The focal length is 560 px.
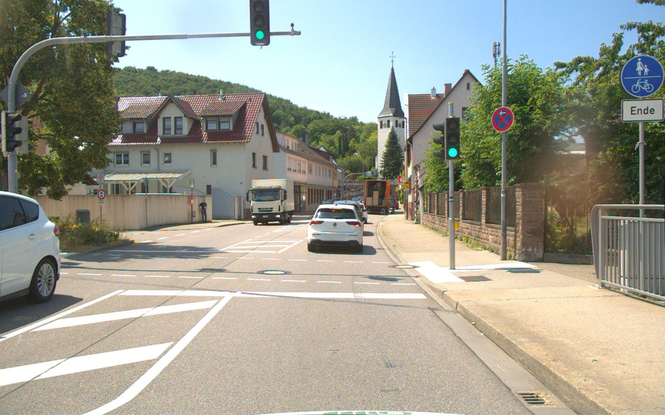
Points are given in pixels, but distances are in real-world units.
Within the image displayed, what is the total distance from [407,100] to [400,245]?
2083 inches

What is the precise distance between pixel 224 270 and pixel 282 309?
462 cm

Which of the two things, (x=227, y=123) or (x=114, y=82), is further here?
(x=227, y=123)

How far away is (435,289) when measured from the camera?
32.4 ft

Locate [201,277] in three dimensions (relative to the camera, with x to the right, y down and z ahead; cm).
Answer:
(-273, 139, 1115)

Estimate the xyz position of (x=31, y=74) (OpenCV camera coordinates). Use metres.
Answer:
(-9.09, -3.66, 16.60)

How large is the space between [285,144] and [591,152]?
55.4m

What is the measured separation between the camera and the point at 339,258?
15.4 meters

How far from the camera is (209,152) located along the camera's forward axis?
170 feet

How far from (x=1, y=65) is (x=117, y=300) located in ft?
36.9

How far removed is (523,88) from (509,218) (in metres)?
3.39

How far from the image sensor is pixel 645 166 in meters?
12.5

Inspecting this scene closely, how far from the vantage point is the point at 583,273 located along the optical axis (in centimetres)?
1089

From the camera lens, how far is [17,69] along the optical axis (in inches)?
654

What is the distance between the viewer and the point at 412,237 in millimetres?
23521

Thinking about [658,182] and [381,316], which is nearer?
[381,316]

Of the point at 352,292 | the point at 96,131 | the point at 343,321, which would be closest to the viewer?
the point at 343,321

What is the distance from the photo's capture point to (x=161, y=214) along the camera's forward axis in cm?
3609

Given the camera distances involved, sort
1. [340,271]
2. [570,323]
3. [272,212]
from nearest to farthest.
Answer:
[570,323] < [340,271] < [272,212]

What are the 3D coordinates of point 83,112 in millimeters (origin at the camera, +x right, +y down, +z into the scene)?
(-7953, -2749, 17492)

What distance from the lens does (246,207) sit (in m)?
51.4

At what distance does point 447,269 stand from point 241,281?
15.1ft

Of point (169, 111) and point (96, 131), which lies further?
point (169, 111)
